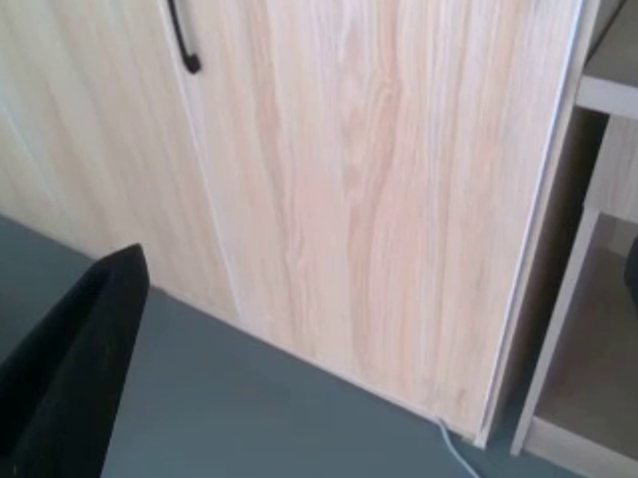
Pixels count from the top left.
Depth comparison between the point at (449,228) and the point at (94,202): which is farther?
the point at (94,202)

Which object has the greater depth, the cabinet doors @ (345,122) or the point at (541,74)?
the cabinet doors @ (345,122)

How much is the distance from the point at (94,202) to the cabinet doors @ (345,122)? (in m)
0.522m

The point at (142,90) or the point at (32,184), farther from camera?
the point at (32,184)

